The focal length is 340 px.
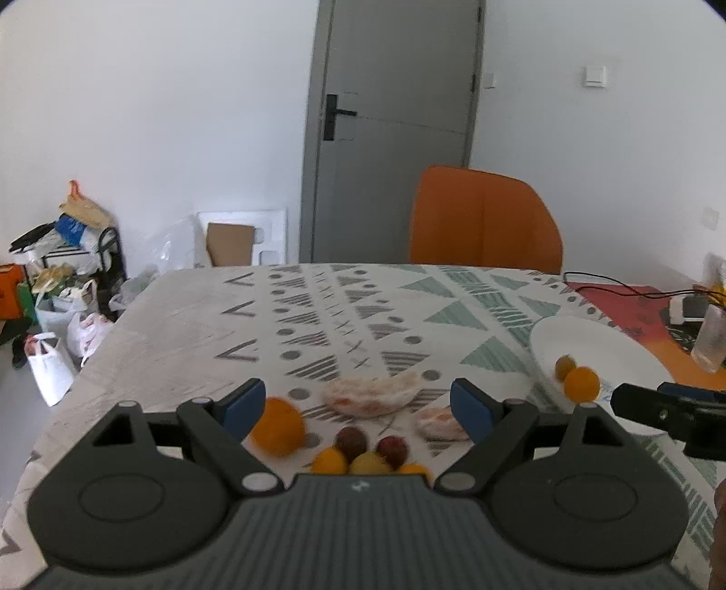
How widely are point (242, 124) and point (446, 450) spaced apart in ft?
5.212

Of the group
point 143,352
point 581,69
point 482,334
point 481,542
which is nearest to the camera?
point 481,542

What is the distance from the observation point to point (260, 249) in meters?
1.626

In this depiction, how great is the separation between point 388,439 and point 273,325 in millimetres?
189

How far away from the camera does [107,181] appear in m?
1.280

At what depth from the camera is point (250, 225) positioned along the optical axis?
61.52 inches

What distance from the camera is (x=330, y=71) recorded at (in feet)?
4.283

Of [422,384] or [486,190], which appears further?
[486,190]

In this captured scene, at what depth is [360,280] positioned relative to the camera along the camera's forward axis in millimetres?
477

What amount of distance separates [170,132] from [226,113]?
0.960 ft

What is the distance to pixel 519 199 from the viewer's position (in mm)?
819

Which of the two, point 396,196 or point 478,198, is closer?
point 478,198

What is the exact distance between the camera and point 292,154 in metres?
1.472

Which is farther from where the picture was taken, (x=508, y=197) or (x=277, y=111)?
(x=277, y=111)

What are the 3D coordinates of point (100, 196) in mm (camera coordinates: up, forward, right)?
(554, 1298, -1344)

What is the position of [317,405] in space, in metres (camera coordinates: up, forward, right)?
(-0.081, 0.261, -0.034)

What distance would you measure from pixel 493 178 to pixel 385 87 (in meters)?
0.940

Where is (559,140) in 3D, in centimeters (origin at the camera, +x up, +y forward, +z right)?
(61.9, 101.5, 75.8)

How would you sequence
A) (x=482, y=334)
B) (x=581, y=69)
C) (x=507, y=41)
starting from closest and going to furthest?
(x=482, y=334), (x=581, y=69), (x=507, y=41)

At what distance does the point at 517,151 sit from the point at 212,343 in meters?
1.465

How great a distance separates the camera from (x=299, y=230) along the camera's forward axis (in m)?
1.653

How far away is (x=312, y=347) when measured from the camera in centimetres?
31.8

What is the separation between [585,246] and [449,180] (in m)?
0.613
